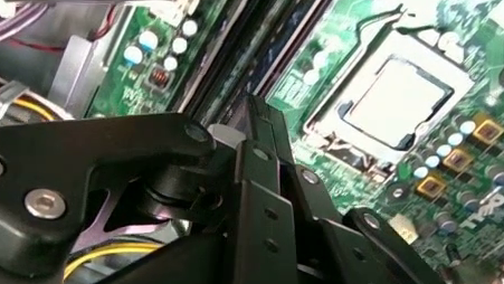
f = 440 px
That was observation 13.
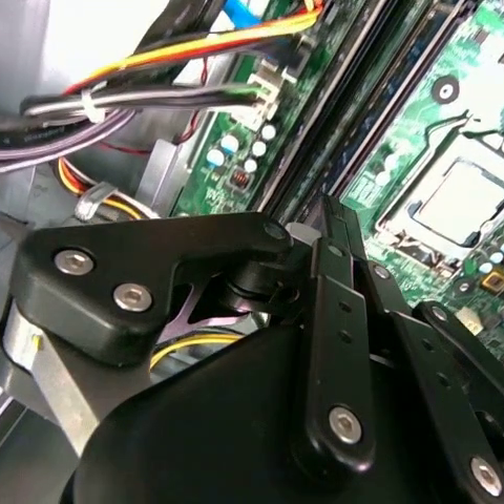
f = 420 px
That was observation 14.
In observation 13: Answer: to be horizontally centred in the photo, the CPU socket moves left.
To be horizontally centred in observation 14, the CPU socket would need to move left.
